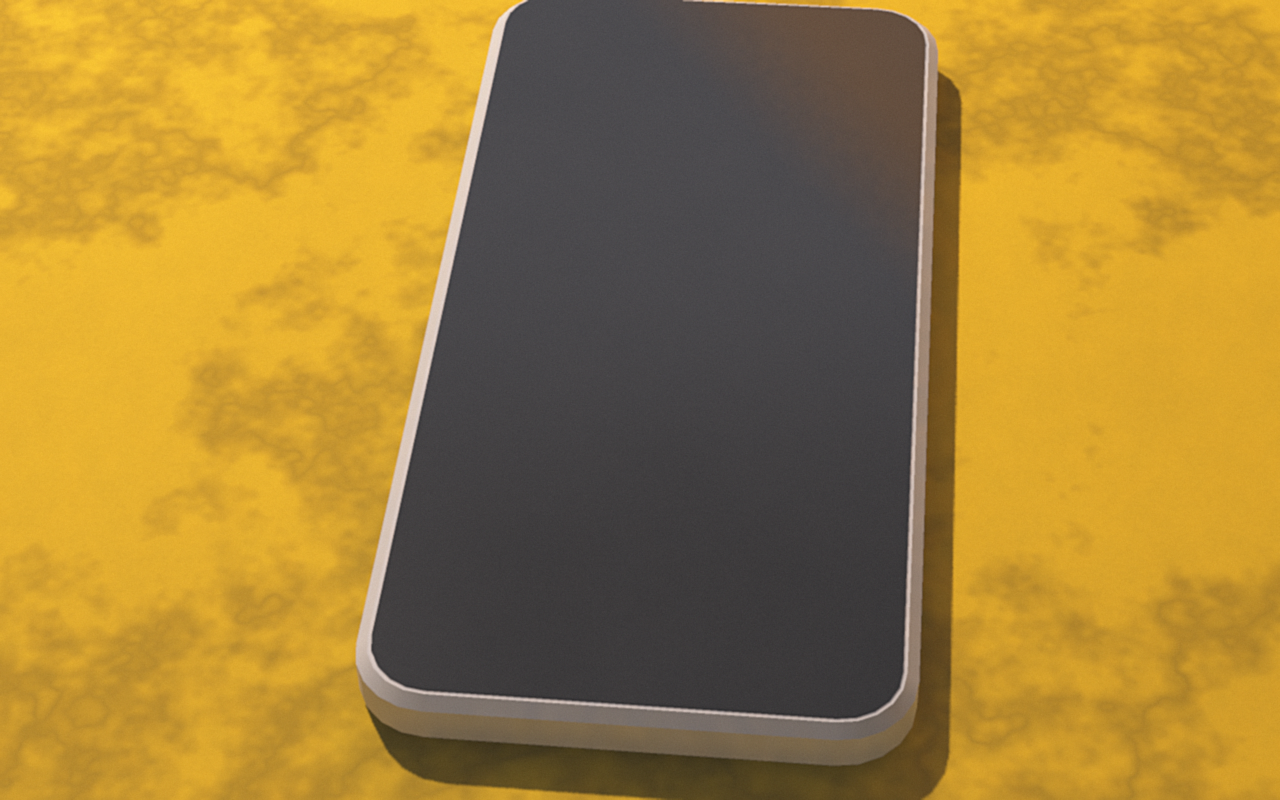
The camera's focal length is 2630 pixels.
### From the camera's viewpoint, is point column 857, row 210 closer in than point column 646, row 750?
No

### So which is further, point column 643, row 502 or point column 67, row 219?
point column 67, row 219

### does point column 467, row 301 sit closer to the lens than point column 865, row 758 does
No

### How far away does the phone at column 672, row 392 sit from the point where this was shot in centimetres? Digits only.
35.0

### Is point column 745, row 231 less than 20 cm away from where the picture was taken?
No

